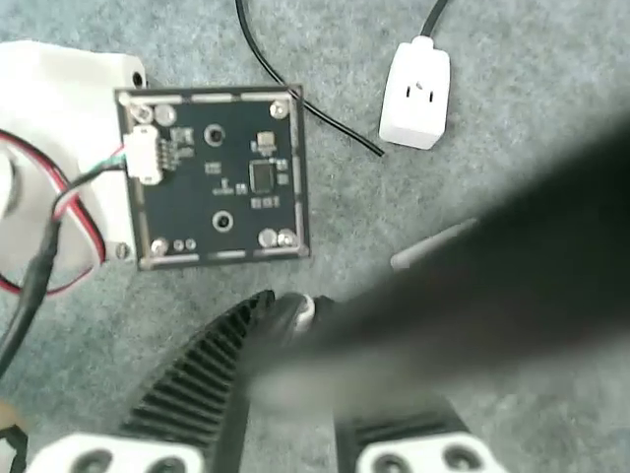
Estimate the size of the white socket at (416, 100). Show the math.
Real span ~ 6.2 cm
Edge pixels: (409, 146), (427, 35)
Span in the image = sqrt((427 - 409)**2 + (146 - 35)**2) = 112 px
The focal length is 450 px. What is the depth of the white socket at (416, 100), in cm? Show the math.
Distance = focal length * real span / span in the image = 450 * 6.2 / 112 = 24.9 cm
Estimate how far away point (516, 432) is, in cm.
23.5
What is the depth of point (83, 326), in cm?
23.6
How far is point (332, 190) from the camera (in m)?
0.246
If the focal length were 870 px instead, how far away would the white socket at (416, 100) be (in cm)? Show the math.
Distance = focal length * real span / span in the image = 870 * 6.2 / 112 = 48.2 cm
